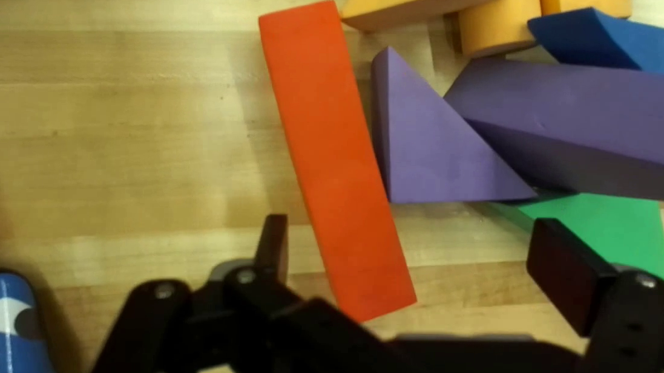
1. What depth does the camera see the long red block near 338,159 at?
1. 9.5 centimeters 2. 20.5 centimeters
2
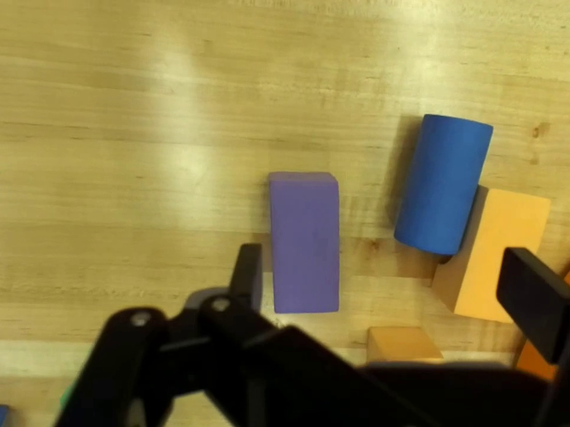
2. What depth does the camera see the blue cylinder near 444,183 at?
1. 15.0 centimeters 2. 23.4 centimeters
2
